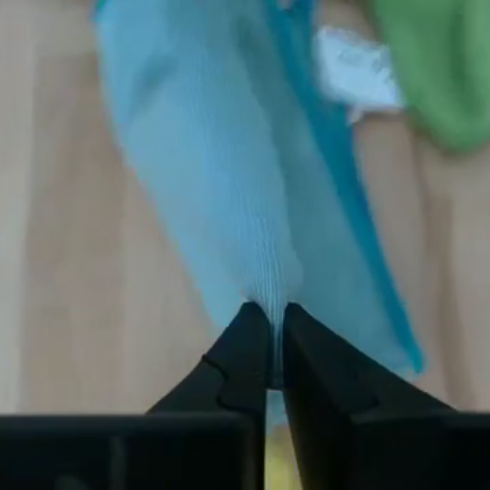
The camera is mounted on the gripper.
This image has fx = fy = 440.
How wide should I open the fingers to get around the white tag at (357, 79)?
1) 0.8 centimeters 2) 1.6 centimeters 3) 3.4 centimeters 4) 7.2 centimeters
3

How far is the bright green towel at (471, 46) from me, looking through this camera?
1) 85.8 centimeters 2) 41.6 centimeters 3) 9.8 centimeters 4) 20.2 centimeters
4

